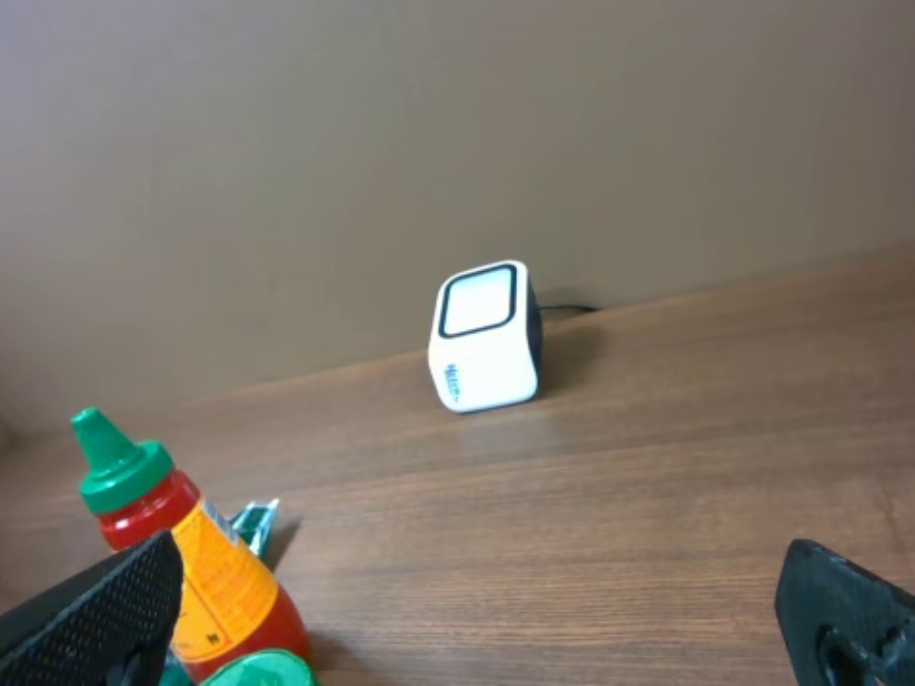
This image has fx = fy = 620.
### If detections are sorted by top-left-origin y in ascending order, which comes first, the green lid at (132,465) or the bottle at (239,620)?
the green lid

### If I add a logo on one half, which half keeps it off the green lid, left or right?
right

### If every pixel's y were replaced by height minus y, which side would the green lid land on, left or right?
left

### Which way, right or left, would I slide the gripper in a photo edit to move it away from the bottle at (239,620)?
right

